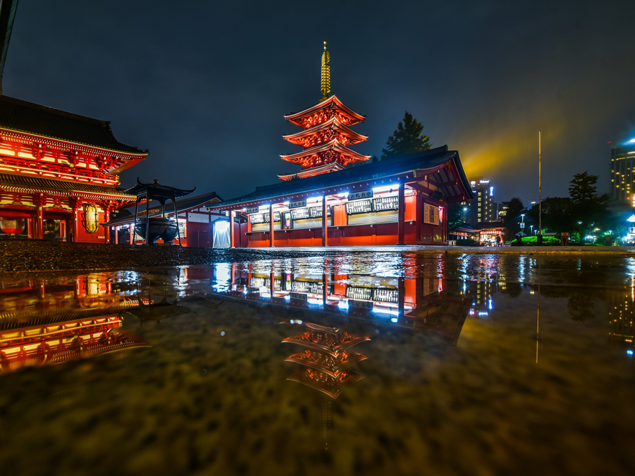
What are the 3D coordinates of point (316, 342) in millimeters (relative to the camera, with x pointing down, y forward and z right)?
(305, 768, -3)

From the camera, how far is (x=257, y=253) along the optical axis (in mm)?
7285

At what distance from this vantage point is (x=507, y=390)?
0.49 meters

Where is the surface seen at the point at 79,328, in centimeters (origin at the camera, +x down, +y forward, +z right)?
(31, 89, -81)

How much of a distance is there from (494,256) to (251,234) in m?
16.1

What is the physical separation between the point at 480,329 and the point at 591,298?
3.22 feet

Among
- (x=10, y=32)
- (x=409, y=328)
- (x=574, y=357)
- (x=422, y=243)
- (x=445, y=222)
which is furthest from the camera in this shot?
(x=445, y=222)

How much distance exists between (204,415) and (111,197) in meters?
17.1

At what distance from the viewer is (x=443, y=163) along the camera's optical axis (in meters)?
11.5

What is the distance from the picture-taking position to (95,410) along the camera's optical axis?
0.42m

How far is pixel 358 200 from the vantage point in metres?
14.2

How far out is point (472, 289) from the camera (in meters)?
1.70

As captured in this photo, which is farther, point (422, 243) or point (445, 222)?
point (445, 222)

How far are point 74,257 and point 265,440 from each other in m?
5.77

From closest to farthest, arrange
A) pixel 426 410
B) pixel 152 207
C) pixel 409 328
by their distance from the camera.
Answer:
pixel 426 410 < pixel 409 328 < pixel 152 207

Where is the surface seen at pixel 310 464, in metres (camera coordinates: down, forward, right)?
(0.29, 0.33, -0.01)

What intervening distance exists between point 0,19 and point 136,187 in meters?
4.80

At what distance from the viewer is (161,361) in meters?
0.62

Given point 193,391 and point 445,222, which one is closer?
point 193,391

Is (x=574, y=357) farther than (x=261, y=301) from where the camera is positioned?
No

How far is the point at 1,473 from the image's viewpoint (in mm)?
312

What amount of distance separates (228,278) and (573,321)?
90.1 inches

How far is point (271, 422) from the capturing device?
0.41 m
